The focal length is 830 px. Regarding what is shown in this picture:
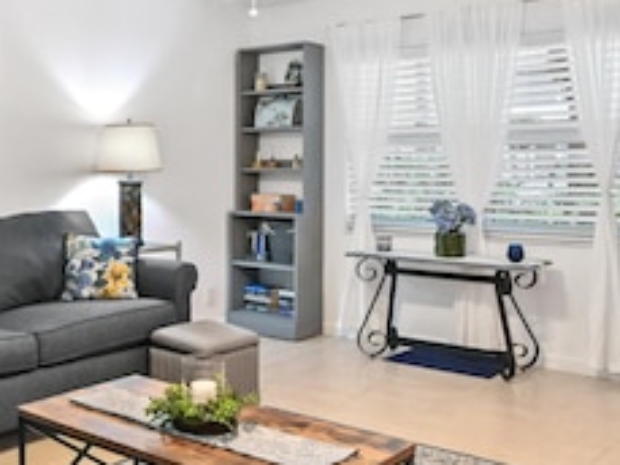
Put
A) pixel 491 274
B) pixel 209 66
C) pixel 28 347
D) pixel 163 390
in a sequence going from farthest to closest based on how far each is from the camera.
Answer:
pixel 209 66 → pixel 491 274 → pixel 28 347 → pixel 163 390

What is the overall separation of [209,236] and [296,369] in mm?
1389

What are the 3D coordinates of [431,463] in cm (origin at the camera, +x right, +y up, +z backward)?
(45, -91, -348)

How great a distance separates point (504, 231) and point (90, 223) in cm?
250

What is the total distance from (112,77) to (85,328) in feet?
6.84

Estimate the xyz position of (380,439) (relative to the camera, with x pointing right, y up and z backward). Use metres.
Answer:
(0.18, -0.57, -2.41)

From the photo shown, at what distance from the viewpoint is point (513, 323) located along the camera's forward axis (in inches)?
208

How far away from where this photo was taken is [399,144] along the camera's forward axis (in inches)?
220

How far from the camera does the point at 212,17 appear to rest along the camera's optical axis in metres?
5.86

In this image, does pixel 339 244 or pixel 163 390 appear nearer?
pixel 163 390

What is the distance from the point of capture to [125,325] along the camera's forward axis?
3.80 metres

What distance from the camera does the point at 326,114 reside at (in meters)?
5.92

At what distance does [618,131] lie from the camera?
485cm

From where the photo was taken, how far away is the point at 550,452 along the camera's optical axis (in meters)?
3.72

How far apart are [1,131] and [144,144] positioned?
85cm

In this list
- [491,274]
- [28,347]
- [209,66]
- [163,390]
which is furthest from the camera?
[209,66]

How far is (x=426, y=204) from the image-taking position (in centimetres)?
556

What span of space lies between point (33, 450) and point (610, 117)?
3.51m

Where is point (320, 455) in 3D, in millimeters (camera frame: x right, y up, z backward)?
(12, -573, -2215)

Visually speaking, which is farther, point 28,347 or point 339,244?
point 339,244

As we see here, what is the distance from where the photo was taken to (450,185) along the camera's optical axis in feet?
17.8

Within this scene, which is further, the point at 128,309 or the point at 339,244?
the point at 339,244

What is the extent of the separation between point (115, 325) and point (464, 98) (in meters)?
2.71
